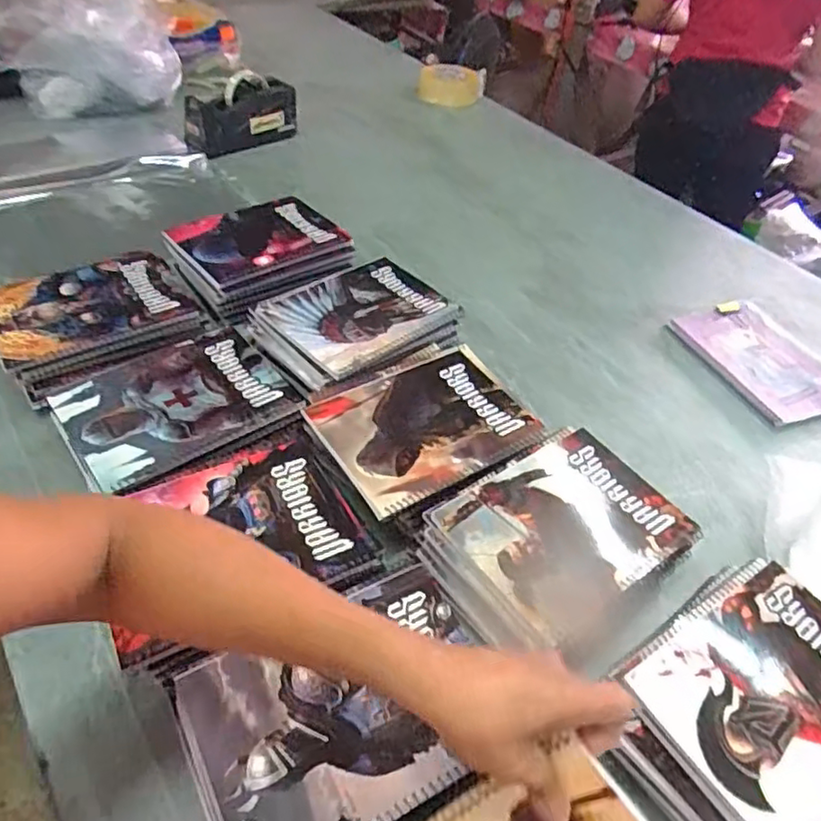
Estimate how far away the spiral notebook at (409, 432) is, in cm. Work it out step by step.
Edges: (340, 469), (502, 385)
Physical span ≈ 18.2 cm
Span in the image = √((502 − 340)² + (469 − 385)²) = 182 px
Focal length ≈ 640 px
Depth = focal length × physical span / span in the image = 640 × 18.2 / 182 = 64.0 cm
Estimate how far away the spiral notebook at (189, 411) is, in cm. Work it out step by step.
Edges: (70, 452), (270, 360)
Physical span ≈ 21.5 cm
Span in the image = √((270 − 70)² + (452 − 360)²) = 220 px
Depth = focal length × physical span / span in the image = 640 × 21.5 / 220 = 62.5 cm
